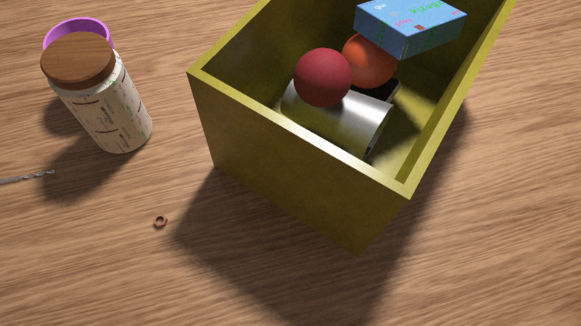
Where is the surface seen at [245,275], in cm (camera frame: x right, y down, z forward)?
(-4.7, 11.9, 39.2)

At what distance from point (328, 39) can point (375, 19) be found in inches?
7.01

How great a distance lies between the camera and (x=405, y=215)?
43.2 cm

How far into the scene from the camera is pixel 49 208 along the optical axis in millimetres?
415

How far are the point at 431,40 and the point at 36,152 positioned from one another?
18.69 inches

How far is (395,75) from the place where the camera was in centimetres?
52.5

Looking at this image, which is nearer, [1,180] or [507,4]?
[507,4]

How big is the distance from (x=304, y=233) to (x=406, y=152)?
169 mm

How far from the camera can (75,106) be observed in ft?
1.18

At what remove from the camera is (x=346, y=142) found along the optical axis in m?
0.38

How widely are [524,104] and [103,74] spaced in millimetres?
528

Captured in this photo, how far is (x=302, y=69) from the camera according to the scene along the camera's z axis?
340mm

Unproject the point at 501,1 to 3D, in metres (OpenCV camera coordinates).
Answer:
(0.231, -0.177, 0.408)

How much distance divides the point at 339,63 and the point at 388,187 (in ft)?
0.44

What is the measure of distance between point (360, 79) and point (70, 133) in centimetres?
36.4

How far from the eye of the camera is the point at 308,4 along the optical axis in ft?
1.38

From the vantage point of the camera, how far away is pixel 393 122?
1.601 ft

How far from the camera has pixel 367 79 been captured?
16.48 inches

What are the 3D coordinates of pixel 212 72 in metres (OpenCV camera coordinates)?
(-0.068, -0.079, 0.319)
